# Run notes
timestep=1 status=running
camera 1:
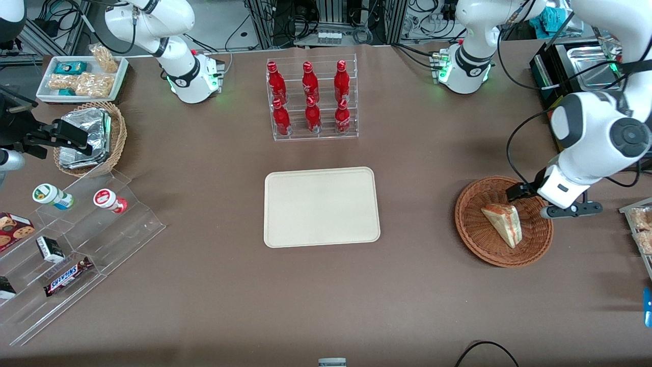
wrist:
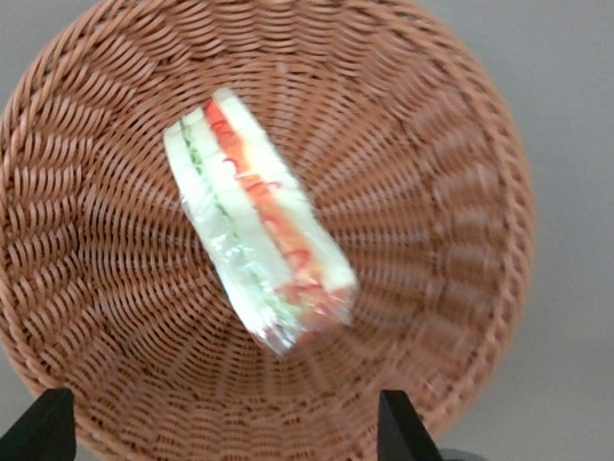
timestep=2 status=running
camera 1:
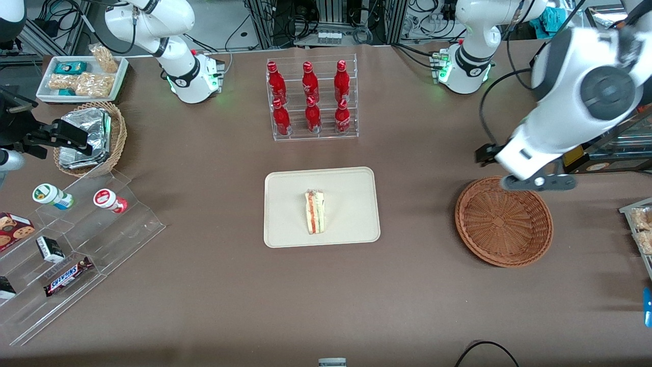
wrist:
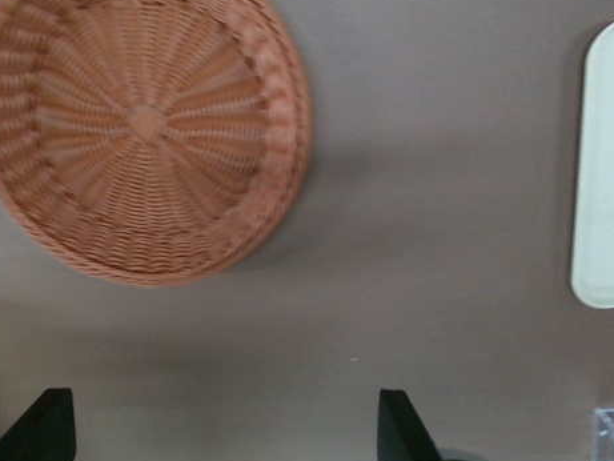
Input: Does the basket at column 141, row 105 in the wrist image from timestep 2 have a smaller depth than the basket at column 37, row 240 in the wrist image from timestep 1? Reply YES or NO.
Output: NO
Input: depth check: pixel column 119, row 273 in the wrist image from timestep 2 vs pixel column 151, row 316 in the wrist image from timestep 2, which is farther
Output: pixel column 151, row 316 in the wrist image from timestep 2
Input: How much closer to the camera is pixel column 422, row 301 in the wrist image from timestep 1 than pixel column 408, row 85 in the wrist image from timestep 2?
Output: 14.6cm
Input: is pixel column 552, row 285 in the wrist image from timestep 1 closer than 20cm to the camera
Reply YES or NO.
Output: NO
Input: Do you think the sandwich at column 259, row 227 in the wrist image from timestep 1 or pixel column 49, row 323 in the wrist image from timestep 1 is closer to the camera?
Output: the sandwich at column 259, row 227 in the wrist image from timestep 1
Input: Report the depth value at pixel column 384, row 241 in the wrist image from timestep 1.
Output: approx. 32.4cm
